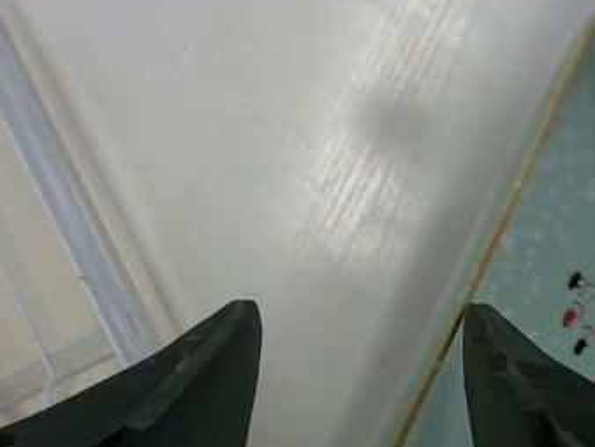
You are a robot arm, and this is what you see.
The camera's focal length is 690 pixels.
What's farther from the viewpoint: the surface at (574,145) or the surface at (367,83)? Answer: surface at (367,83)
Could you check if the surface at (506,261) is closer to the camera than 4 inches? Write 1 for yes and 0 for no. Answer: 0
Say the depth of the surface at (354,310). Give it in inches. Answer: 14.0
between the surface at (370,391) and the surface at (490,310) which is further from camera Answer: surface at (370,391)
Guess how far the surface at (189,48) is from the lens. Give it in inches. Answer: 14.5
